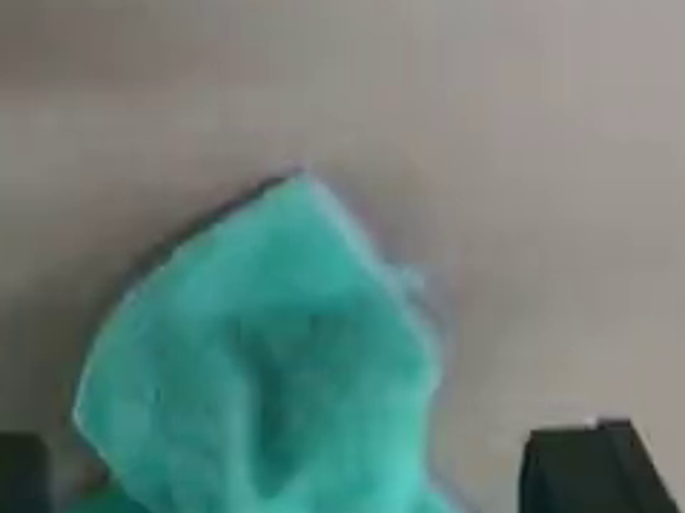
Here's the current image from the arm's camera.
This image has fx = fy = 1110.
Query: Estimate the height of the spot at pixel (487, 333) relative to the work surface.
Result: 0.0 cm
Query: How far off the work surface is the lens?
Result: 24.7 cm
